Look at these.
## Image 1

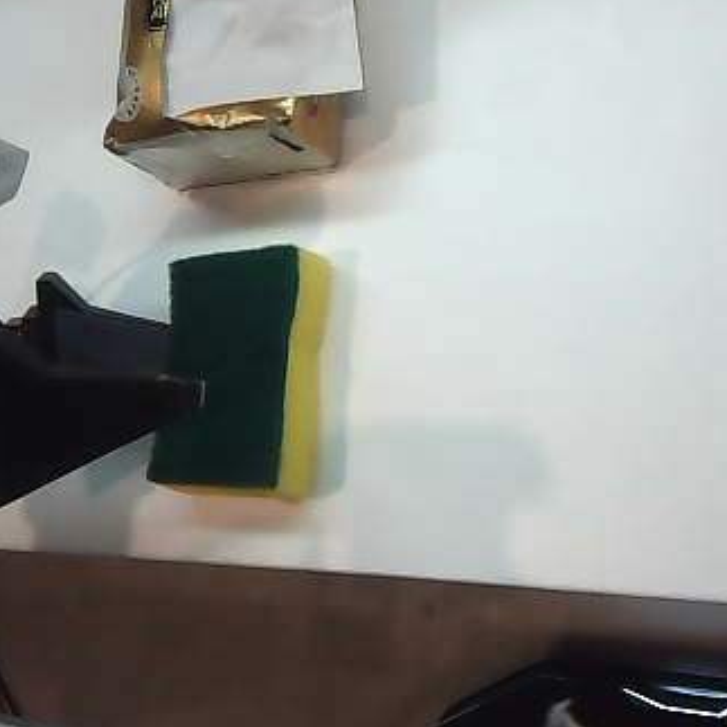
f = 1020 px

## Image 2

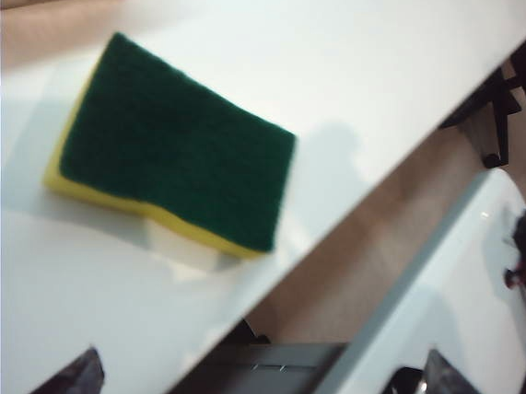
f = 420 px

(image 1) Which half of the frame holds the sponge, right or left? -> left
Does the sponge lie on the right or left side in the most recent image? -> left
